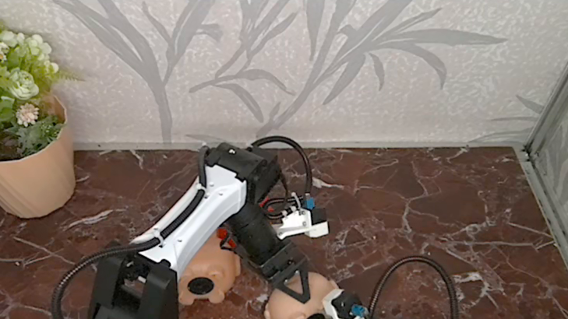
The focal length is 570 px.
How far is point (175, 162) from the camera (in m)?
1.212
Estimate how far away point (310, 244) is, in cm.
107.1
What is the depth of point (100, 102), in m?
1.185
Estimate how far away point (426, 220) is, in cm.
111.5
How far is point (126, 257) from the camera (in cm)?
65.6
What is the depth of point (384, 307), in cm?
99.2
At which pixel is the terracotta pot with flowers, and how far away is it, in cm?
(17, 141), 100.1 cm
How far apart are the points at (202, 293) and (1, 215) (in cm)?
44.7
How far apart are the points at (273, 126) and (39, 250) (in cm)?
53.8
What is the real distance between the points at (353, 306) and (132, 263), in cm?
30.4
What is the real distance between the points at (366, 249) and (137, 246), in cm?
54.0
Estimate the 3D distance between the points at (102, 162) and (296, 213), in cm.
50.4
